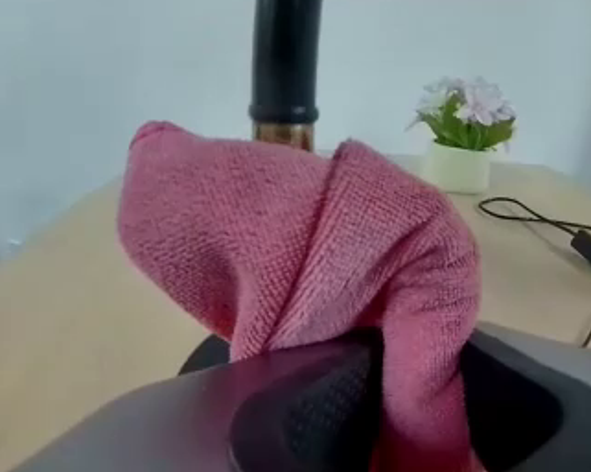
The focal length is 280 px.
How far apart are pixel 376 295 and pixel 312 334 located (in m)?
0.023

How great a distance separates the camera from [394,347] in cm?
8.5

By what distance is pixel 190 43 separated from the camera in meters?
0.568

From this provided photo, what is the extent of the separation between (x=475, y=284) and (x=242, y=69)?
2.170ft

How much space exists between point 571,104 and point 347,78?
702 mm

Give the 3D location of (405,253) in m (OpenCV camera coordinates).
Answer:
(0.032, 0.006, 0.078)

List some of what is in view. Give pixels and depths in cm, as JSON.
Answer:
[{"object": "cloth", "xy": [317, 247], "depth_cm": 7.8}]

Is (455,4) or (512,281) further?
(455,4)

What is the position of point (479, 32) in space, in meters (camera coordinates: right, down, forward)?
(0.407, -0.498, 0.449)

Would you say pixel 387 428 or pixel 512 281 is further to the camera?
pixel 512 281

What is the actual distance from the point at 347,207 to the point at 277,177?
0.022m

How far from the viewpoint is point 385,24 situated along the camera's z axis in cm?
48.9

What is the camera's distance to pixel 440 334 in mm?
77

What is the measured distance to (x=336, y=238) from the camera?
0.076 m

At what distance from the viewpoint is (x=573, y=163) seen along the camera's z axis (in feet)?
1.863

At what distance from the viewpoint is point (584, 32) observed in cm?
35.6

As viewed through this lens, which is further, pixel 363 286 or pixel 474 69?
pixel 474 69

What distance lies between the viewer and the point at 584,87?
1.441 feet
